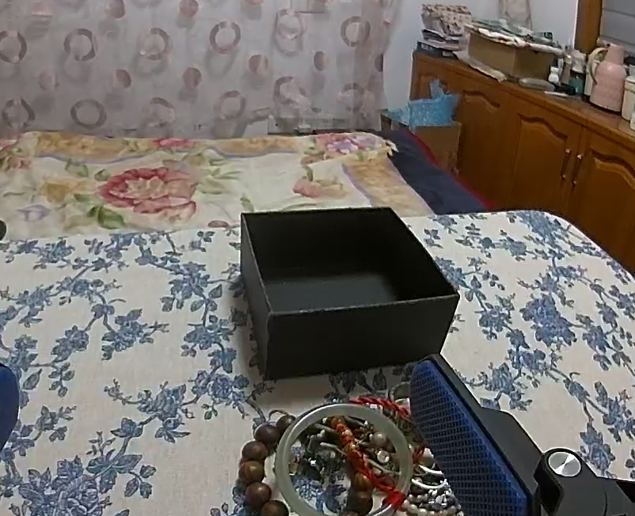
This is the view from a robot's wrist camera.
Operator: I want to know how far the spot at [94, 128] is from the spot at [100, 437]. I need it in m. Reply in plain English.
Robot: A string stretched from the spot at [94, 128] to the spot at [100, 437] would measure 2.07 m.
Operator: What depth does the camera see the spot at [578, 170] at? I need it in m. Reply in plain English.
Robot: As far as I can tell, the spot at [578, 170] is 1.46 m from the camera.
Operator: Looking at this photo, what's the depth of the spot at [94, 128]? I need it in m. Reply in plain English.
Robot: The range from the camera to the spot at [94, 128] is 1.99 m.
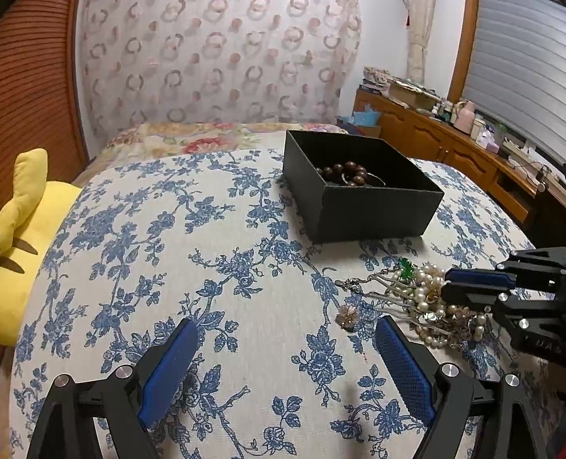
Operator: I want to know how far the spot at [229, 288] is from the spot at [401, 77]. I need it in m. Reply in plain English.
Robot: A string stretched from the spot at [229, 288] to the spot at [401, 77] would measure 2.51 m.
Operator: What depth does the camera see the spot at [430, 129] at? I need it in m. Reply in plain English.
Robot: As far as I can tell, the spot at [430, 129] is 1.35 m from the camera.
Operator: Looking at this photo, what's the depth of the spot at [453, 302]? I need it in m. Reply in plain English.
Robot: The range from the camera to the spot at [453, 302] is 0.14 m.
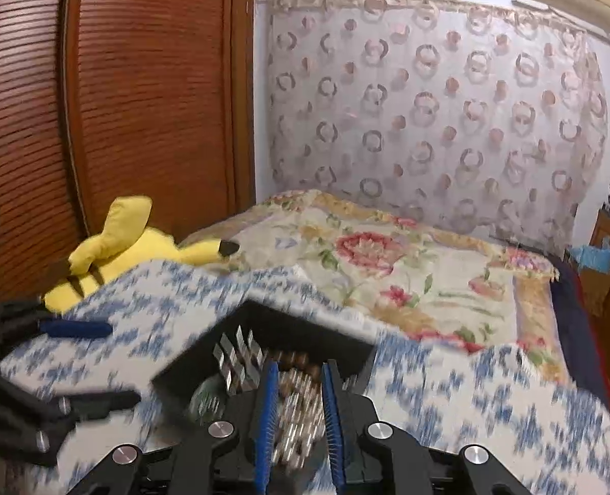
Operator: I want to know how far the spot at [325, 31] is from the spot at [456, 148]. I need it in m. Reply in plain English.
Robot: A string stretched from the spot at [325, 31] to the spot at [456, 148] would measure 1.15 m.
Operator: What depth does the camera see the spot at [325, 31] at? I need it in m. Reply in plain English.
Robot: As far as I can tell, the spot at [325, 31] is 1.77 m from the camera.
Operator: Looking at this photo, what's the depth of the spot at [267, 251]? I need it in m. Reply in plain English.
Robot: The range from the camera to the spot at [267, 251] is 1.04 m.
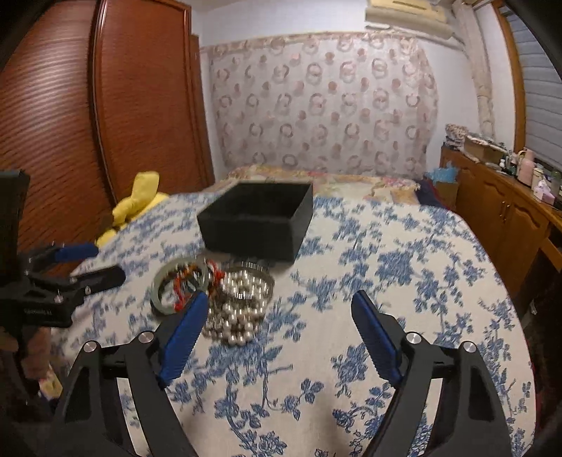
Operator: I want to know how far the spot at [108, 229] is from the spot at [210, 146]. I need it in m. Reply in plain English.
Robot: A string stretched from the spot at [108, 229] to the spot at [210, 146] would measure 1.92 m.
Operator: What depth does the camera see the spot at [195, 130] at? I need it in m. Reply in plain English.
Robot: As far as I can tell, the spot at [195, 130] is 1.25 m from the camera.
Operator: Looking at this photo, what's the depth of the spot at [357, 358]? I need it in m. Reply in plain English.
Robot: The range from the camera to the spot at [357, 358] is 0.15 m.
